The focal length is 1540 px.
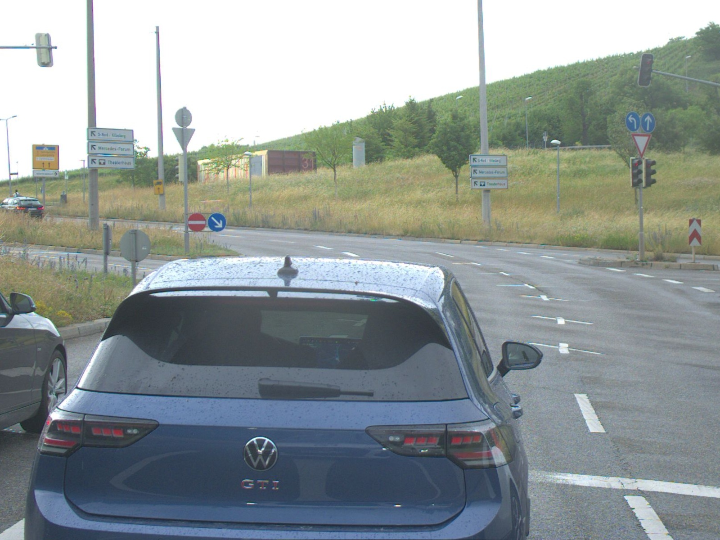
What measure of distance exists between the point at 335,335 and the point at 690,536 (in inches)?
147

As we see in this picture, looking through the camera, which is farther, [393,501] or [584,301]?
[584,301]

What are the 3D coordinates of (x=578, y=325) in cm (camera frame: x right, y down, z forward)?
(347, 87, 2450)

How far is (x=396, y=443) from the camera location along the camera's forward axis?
4.81 metres

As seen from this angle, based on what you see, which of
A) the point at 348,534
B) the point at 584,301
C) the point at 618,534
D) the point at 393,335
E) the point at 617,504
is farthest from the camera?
the point at 584,301

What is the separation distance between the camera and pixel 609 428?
513 inches

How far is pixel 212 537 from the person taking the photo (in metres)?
4.84

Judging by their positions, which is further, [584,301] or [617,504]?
[584,301]

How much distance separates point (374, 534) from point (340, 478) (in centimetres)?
20

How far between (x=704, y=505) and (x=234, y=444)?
5154mm

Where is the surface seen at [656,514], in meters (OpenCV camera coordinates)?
(1.72, 1.41, 8.97)

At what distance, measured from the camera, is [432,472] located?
4.80 metres

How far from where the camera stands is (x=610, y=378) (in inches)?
673

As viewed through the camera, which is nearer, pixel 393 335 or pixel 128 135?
pixel 393 335

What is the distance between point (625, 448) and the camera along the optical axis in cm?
1167

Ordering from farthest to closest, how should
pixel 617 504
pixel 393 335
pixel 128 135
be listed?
pixel 128 135, pixel 617 504, pixel 393 335

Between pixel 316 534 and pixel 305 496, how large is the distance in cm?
14

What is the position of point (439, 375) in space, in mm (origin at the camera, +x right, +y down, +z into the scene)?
(259, 341, 5019)

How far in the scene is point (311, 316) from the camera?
5076mm

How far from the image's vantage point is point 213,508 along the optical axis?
4803mm

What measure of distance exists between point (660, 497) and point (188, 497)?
5355 millimetres

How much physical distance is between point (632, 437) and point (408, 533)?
7961 millimetres

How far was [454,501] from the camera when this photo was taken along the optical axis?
481cm
